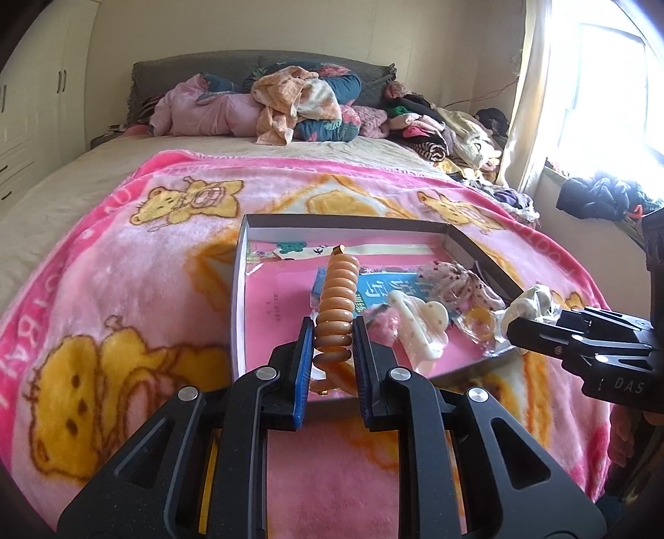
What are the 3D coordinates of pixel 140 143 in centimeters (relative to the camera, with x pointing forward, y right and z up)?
(91.6, -96.1, 60.6)

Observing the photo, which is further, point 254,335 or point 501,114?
point 501,114

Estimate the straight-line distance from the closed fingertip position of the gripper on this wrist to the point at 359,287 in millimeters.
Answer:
134

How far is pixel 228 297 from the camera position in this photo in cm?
22.1

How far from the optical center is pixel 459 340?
0.216m

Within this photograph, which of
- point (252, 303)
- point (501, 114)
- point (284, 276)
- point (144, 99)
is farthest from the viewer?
point (501, 114)

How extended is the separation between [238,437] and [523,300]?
168 mm

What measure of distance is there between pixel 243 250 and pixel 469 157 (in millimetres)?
1732

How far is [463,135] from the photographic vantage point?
56.55 inches

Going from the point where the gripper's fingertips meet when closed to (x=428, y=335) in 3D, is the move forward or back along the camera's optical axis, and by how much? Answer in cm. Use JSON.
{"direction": "forward", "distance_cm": 5.7}

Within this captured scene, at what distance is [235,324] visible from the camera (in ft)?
0.532

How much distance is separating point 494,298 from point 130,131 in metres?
1.991

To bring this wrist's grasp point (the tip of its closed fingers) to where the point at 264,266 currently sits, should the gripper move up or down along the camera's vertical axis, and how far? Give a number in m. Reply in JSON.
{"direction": "up", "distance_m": 0.031}

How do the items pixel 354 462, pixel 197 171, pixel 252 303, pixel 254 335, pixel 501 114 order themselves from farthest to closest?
pixel 501 114
pixel 197 171
pixel 252 303
pixel 254 335
pixel 354 462

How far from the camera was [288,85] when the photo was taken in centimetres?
91.7

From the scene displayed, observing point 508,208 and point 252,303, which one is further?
point 508,208

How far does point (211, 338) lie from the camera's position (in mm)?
182

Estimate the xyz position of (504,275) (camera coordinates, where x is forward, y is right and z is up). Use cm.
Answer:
(26.7, 21.7, -1.5)

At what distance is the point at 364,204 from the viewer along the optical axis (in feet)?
1.505

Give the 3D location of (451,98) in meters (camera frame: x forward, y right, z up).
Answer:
(1.935, 1.187, 1.638)

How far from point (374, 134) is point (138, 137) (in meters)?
1.497

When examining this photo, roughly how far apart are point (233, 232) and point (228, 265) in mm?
73

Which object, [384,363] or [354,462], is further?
[354,462]

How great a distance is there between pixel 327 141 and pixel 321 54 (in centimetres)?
125.8

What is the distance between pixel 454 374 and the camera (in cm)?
14.8

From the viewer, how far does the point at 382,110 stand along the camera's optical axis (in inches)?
61.54

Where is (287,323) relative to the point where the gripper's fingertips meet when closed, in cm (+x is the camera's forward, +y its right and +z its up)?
(8.0, -3.7, -1.6)
